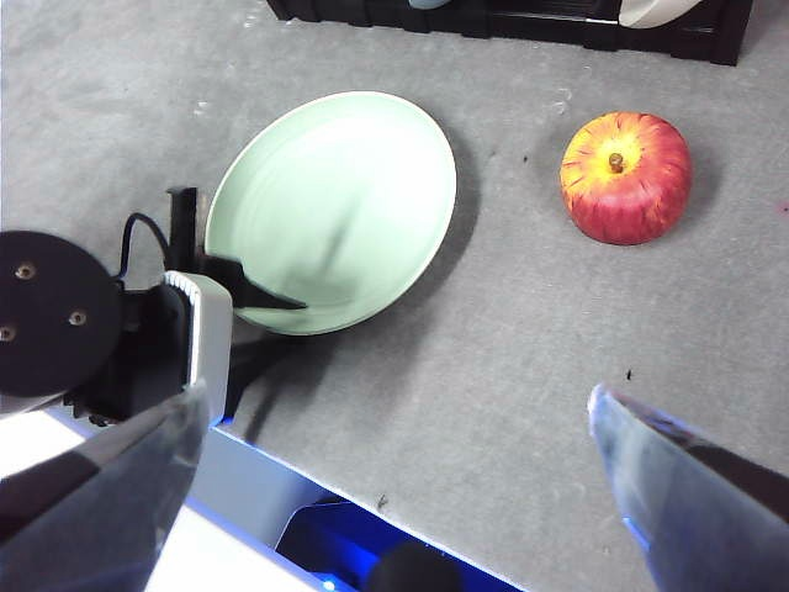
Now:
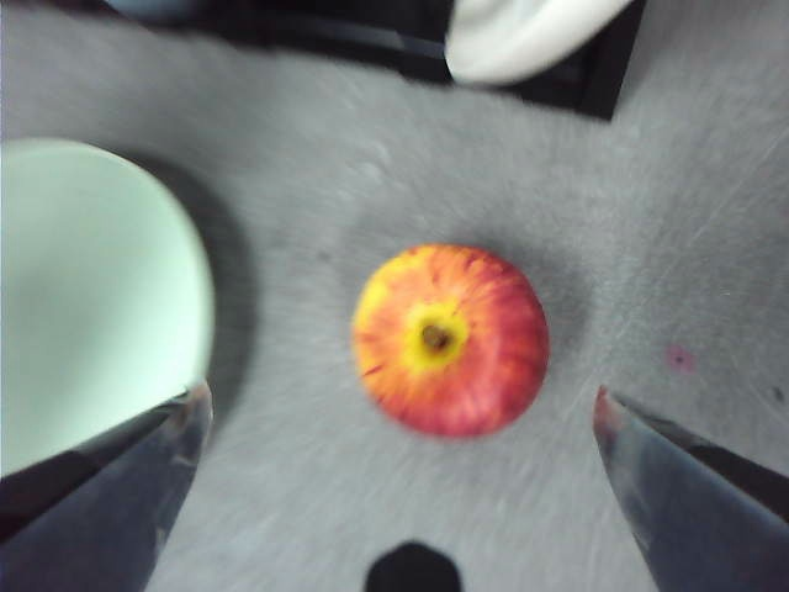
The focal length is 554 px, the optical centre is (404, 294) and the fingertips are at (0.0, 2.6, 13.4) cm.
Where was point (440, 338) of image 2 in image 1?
[622, 159]
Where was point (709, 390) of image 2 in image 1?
out of view
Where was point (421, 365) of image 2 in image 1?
[608, 175]
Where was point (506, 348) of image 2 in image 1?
[665, 158]
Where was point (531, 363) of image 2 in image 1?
[681, 168]
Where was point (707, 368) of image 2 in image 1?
out of view
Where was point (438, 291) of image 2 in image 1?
[620, 133]
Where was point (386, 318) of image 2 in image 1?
[585, 151]
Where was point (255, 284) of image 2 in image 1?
[478, 178]
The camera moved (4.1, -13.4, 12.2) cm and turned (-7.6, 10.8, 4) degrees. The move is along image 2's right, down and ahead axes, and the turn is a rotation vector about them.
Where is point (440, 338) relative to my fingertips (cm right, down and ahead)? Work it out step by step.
Match in image 1: (622, 159)
Lens distortion: small
Without the rotation = (622, 159) rotated by (7.6, -10.8, -4) degrees = (503, 76)
Shift in y = 76 - 338 = -262 px
Pixels from centre = 76 - 294 = -218 px
Depth = (focal length * move down - pixels from centre * move ahead) / shift = (554 * (-13.4) - (-218) * 12.2) / (-262) = (-7423.6 - (-2659.6)) / (-262) = -4764 / (-262) = 18.2 cm
Right of the camera = (x - centre x) * depth / focal length = (440 - 404) * 18.2 / 554 = 1.2 cm
Down from the camera = (y - centre y) * depth / focal length = (338 - 294) * 18.2 / 554 = 1.4 cm
Offset = (right, down, depth) - fingertips = (1.2, 1.4, 18.2) - (0.0, 2.6, 13.4) = (1.2, -1.2, 4.8) cm
Between the fingers? no
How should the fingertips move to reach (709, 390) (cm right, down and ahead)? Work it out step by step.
Match in image 1: out of view, so can't triangulate
Estimated depth ~ 22.0 cm
Right of the camera = (x - centre x) * depth / focal length = (709 - 404) * 22.0 / 554 = 12.1 cm
Down from the camera = (y - centre y) * depth / focal length = (390 - 294) * 22.0 / 554 = 3.8 cm
Offset = (right, down, depth) - fingertips = (12.1, 3.8, 22.0) - (0.0, 2.6, 13.4) = (12.1, 1.2, 8.6) cm
Between the fingers? no
